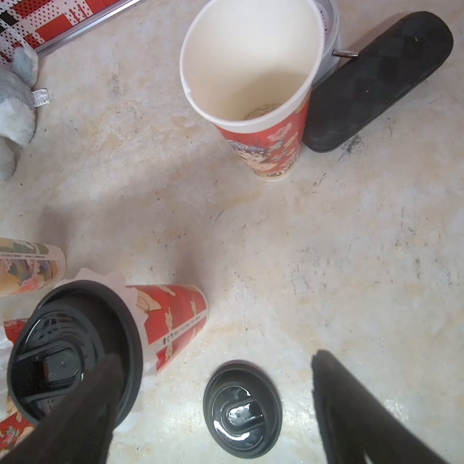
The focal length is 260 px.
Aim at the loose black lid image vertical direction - down
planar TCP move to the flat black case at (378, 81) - 16.5 cm right, 9.5 cm up
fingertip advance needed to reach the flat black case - 23.7 cm
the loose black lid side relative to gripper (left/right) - right
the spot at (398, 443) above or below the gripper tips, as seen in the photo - below
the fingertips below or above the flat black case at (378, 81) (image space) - below
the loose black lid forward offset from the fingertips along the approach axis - 10.8 cm
